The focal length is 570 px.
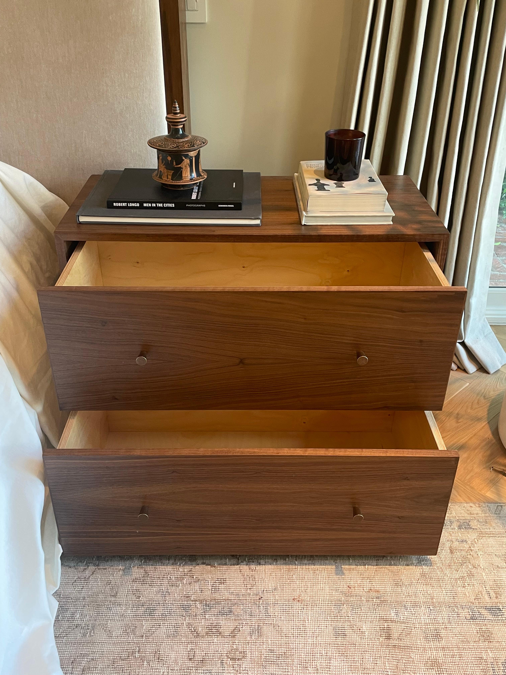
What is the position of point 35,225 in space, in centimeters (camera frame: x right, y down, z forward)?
(-46, -24, 120)

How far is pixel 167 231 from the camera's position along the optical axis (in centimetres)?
103

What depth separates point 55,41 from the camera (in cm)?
118

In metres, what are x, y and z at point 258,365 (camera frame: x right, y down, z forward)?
(0.01, 0.05, 1.00)

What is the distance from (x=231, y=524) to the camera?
3.37 ft

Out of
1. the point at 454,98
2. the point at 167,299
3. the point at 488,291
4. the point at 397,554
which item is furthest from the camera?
the point at 488,291

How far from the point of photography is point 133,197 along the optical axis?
42.3 inches

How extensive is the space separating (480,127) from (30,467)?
1271 millimetres

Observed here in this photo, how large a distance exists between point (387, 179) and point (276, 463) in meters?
0.71

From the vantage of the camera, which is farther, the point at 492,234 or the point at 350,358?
the point at 492,234

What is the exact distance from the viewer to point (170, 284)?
1.30 meters

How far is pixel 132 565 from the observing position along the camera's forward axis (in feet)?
3.56

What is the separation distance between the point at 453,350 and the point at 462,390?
651mm

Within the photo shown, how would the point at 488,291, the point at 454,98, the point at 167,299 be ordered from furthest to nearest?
1. the point at 488,291
2. the point at 454,98
3. the point at 167,299

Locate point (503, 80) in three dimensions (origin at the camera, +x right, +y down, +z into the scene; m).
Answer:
(0.59, -0.61, 1.34)

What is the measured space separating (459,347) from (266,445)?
682 mm

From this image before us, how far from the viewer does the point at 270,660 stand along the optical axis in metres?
0.94

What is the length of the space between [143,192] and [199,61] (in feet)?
1.82

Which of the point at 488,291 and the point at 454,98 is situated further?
the point at 488,291

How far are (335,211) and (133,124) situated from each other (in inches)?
20.9

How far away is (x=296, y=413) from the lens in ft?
4.42

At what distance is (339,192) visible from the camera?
105cm
